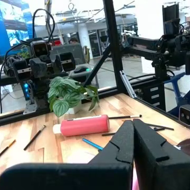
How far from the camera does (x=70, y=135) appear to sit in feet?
1.682

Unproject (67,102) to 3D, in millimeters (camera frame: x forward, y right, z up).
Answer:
(615, -95, -25)

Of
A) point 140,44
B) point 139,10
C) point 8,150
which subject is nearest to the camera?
point 8,150

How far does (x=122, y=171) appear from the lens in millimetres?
35

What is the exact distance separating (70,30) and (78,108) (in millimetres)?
3384

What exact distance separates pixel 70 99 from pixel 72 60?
136mm

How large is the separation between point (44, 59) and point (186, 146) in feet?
1.609

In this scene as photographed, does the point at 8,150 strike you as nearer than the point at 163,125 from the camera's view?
No

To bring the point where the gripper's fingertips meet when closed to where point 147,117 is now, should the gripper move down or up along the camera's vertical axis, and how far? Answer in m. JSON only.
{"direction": "down", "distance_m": 0.052}

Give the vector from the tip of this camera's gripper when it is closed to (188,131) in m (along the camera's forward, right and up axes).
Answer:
(0.290, 0.209, -0.071)

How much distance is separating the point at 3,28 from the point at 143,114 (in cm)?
95.6

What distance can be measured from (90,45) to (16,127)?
11.406 feet

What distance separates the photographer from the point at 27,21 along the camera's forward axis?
1237mm

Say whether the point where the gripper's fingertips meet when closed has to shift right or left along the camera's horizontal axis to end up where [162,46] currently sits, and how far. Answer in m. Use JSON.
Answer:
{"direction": "right", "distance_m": 0.312}

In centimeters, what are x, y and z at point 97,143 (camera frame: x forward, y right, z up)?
(44.7, 0.7, -12.6)

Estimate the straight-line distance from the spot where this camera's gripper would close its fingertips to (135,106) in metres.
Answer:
0.531

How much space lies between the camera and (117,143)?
0.071 metres

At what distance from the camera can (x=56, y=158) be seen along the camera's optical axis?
1.398 ft

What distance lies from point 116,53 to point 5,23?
72.5cm

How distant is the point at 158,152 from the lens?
6.2 cm

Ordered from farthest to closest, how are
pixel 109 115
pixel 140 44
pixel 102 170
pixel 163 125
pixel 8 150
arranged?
pixel 140 44 > pixel 109 115 > pixel 8 150 > pixel 163 125 > pixel 102 170

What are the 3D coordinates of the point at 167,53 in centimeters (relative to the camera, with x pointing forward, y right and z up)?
(82.0, 36.4, 21.1)

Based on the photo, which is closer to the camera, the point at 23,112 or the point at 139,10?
the point at 23,112

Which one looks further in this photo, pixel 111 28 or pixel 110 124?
pixel 111 28

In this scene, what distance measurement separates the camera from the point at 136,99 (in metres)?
0.694

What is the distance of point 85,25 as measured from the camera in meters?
3.732

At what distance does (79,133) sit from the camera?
50.0cm
